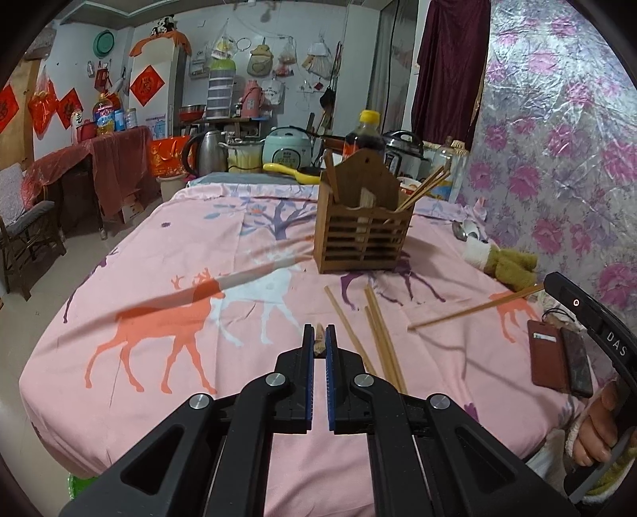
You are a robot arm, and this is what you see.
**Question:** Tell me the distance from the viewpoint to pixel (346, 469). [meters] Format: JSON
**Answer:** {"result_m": 0.159}

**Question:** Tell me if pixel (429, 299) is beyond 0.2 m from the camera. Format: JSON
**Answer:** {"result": true}

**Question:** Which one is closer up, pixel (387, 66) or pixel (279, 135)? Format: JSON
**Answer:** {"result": "pixel (279, 135)"}

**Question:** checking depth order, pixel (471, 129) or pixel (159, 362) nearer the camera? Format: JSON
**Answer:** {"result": "pixel (159, 362)"}

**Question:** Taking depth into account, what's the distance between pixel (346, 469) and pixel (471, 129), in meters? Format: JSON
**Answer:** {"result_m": 1.005}

